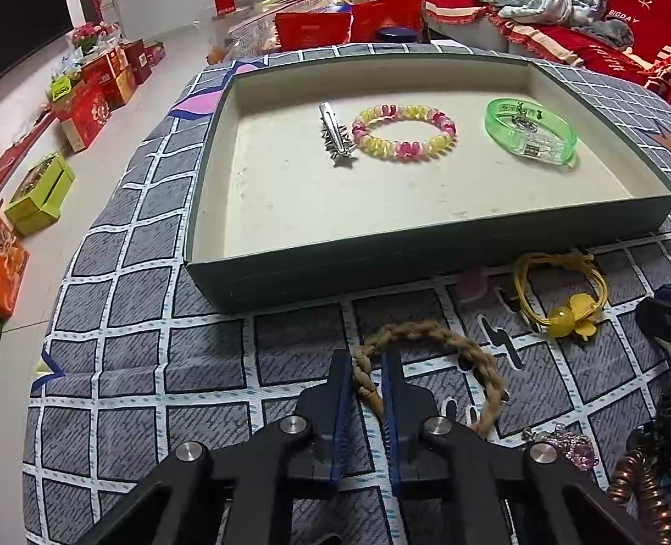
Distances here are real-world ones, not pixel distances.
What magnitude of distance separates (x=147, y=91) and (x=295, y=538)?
8.752ft

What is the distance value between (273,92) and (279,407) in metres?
0.246

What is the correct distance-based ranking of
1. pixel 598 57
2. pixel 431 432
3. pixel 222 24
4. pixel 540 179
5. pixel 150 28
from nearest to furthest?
pixel 431 432, pixel 540 179, pixel 222 24, pixel 598 57, pixel 150 28

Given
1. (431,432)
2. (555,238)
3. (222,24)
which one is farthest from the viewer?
(222,24)

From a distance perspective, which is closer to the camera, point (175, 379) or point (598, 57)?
point (175, 379)

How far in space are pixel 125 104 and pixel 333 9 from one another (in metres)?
1.890

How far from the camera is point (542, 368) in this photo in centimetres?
11.9

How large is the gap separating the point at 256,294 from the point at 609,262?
18.9 centimetres

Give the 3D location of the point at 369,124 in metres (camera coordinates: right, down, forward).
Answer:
(0.022, -0.106, 0.225)

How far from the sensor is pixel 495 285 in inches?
5.74

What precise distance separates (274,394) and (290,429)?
0.052 metres

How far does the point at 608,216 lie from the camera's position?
5.29 inches

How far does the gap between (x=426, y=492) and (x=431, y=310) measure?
8.8 centimetres

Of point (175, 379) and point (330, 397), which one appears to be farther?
point (175, 379)

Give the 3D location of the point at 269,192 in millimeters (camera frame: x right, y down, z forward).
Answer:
(-40, -47, 195)

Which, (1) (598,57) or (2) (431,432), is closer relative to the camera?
(2) (431,432)

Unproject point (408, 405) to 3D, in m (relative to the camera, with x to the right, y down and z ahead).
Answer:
(0.020, 0.037, 0.087)

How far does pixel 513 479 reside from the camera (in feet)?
0.189

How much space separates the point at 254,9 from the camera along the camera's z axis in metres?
0.668

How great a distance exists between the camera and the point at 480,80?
0.870 ft

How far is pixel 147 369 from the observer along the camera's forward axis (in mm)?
134

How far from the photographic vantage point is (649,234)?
0.156 meters

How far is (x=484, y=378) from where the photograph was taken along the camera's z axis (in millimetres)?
120
